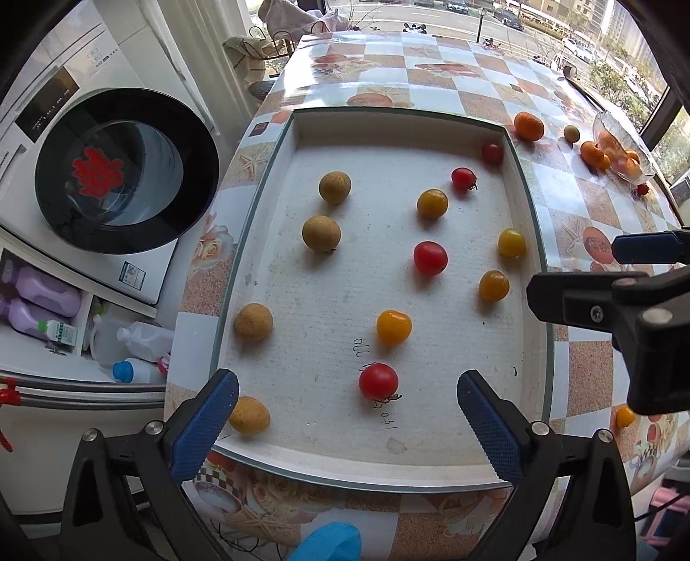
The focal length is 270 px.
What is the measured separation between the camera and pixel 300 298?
0.605 ft

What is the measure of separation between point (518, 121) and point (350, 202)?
0.227 m

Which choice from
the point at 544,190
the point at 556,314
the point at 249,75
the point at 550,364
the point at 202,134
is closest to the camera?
the point at 556,314

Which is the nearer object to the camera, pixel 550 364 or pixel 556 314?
pixel 556 314

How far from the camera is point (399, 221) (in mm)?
195

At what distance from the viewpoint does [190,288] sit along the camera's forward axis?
20.3 cm

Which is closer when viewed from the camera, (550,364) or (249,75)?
(550,364)

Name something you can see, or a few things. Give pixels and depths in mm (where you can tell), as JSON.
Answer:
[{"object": "washing machine", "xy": [125, 172]}, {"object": "red tomato", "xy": [378, 381], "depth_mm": 145}, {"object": "shallow white tray", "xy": [528, 242], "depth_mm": 164}]

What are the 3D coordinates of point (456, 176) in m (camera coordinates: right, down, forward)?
(0.090, -0.098, 0.190)

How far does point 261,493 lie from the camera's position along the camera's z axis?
5.67 inches

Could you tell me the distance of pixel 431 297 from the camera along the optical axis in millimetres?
175

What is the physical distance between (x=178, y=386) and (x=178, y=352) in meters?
0.028

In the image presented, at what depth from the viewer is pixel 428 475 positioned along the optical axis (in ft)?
0.441

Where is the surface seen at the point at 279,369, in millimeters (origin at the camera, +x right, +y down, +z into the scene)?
(-46, 50, 171)

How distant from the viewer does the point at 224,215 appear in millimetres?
221

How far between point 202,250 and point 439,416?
0.765ft

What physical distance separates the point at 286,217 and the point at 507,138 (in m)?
0.215

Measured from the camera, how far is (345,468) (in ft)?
0.463
